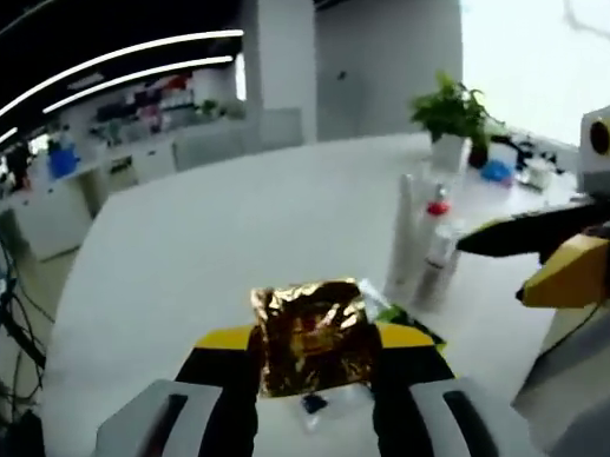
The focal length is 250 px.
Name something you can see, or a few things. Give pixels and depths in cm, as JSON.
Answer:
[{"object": "crinkled gold foil sachet", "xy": [312, 333], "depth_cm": 11.7}, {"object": "white table", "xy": [211, 236], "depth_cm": 51.0}, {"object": "potted plant", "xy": [450, 118], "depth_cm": 76.1}]

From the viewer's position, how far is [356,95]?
2.759 meters

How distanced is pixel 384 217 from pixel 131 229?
0.639 metres

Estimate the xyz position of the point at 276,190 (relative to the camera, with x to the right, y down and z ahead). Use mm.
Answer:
(-81, -109, 711)

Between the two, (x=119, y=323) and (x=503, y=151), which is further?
(x=503, y=151)

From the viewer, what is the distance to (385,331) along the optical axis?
96 mm

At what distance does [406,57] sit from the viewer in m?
2.018

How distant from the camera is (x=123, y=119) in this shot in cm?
364.0

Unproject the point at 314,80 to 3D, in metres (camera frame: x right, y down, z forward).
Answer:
(0.108, -1.702, 2.532)

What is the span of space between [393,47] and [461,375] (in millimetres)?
2930

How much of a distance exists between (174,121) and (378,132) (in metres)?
3.307

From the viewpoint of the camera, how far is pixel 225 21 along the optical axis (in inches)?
127.36

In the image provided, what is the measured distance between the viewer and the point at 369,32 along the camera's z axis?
2186 mm

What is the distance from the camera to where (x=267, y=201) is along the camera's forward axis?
644 mm

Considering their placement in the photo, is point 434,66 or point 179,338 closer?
point 179,338

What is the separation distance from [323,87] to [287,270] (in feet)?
11.228

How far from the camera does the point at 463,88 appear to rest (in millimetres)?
780

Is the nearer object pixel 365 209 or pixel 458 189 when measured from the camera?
pixel 365 209
